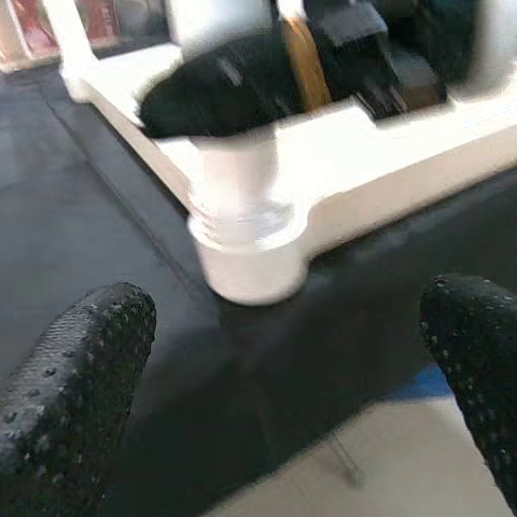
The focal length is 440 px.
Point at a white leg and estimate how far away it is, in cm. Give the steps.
Location: (79, 58)
Endpoints: (61, 51), (90, 44)
Span in pixels = √((90 - 61)² + (51 - 44)²) = 30 px
Real span ≈ 3.1 cm
Depth = focal length × real span / span in pixels = 440 × 3.1 / 30 = 45.5 cm
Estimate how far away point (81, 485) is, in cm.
6.2
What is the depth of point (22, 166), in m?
0.378
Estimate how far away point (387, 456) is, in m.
0.847
